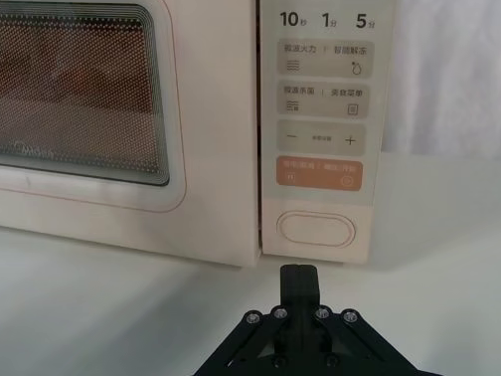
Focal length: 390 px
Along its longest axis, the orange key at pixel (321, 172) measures 2.3 in.
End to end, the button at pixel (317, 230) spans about 2.3 in.
